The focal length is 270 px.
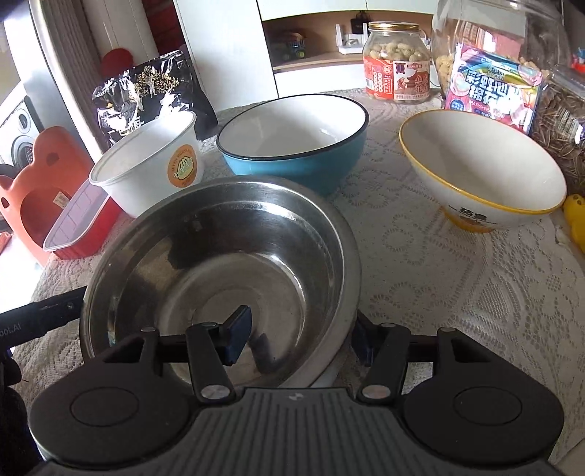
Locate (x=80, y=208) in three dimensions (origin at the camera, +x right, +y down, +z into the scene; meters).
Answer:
(-0.346, -0.061, 0.332)

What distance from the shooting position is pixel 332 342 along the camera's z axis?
94 mm

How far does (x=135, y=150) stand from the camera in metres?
0.311

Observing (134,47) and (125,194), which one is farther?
(134,47)

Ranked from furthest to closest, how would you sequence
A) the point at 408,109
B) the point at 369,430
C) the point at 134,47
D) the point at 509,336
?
the point at 134,47 → the point at 408,109 → the point at 509,336 → the point at 369,430

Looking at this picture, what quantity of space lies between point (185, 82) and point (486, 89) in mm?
428

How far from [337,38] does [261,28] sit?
553mm

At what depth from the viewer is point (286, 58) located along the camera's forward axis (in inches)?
54.44

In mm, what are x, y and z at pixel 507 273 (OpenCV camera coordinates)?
(169, 21, 170)

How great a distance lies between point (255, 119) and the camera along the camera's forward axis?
0.272 m

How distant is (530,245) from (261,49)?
5.203 feet

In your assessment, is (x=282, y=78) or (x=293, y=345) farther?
(x=282, y=78)

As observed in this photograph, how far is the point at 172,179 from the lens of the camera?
0.262m

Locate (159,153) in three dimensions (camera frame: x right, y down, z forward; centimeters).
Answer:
(-13.3, -9.1, 23.1)

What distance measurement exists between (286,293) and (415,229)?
0.419 feet

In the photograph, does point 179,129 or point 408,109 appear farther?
point 408,109

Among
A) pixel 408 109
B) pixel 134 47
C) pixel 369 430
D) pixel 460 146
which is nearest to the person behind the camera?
pixel 369 430

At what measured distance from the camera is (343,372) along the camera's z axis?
0.144m

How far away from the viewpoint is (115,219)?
30.5 centimetres

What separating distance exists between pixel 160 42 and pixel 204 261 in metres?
1.893

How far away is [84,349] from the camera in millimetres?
103

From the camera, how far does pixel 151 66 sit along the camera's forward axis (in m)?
0.325

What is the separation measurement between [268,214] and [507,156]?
9.24 inches
